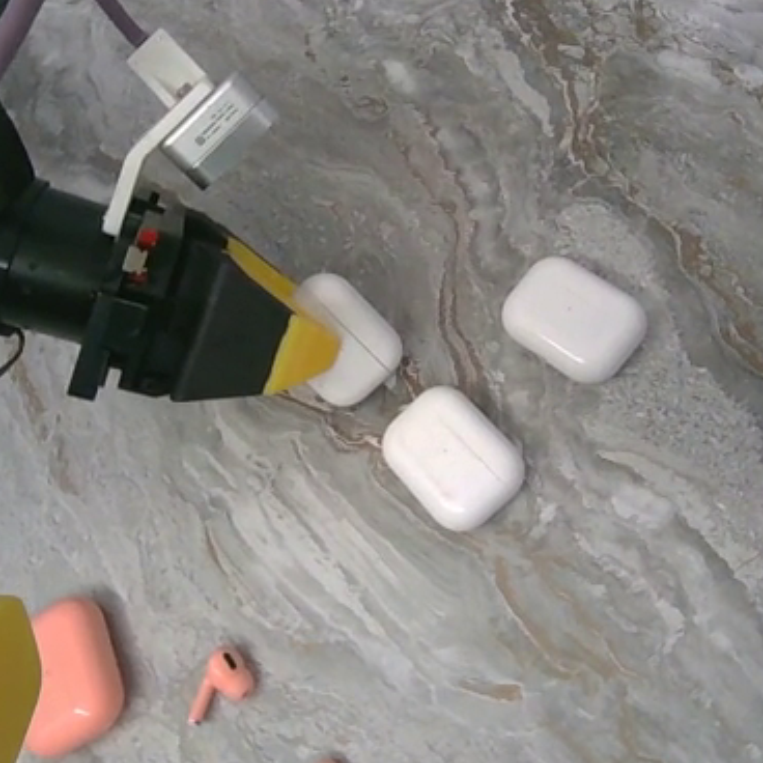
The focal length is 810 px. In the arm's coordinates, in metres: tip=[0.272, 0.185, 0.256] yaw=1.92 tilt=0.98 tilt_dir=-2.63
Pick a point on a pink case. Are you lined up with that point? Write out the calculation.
Pink case: at (81, 697)
Where the gripper would land if it went straight down: (589, 727)
Error right in the picture ~ -0.203 m
Error up in the picture ~ 0.014 m
Picture right, in the arm's axes = (cos(yaw), sin(yaw)) = (cos(1.92), sin(1.92)) = (-0.342, 0.940)
Picture up, in the arm's axes = (-sin(yaw), cos(yaw)) = (-0.940, -0.342)
Move = error right * picture right + error up * picture up = -0.203 * (-0.342, 0.940) + 0.014 * (-0.940, -0.342) = (0.056, -0.196) m
Goal = tip + move = (0.272, 0.185) + (0.056, -0.196) = (0.328, -0.011) m
Length of the move = sqrt(0.056**2 + (-0.196)**2) = 0.204 m
Lined up (within 0.02 m)? 0.204 >= 0.02, so no
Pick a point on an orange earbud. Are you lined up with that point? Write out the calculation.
Orange earbud: at (229, 676)
Where the gripper would land if it went straight down: (589, 727)
Error right in the picture ~ -0.141 m
Error up in the picture ~ 0.021 m
Picture right, in the arm's axes = (cos(yaw), sin(yaw)) = (cos(1.92), sin(1.92)) = (-0.342, 0.940)
Picture up, in the arm's axes = (-sin(yaw), cos(yaw)) = (-0.940, -0.342)
Move = error right * picture right + error up * picture up = -0.141 * (-0.342, 0.940) + 0.021 * (-0.940, -0.342) = (0.028, -0.140) m
Goal = tip + move = (0.272, 0.185) + (0.028, -0.140) = (0.300, 0.045) m
Length of the move = sqrt(0.028**2 + (-0.140)**2) = 0.143 m
Lined up (within 0.02 m)? 0.143 >= 0.02, so no
